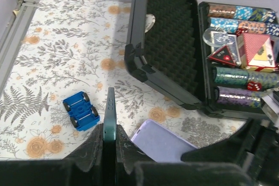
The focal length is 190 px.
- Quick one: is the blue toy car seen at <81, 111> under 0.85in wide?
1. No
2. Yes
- 1
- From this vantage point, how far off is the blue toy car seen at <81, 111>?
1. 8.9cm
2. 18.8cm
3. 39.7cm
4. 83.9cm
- 3
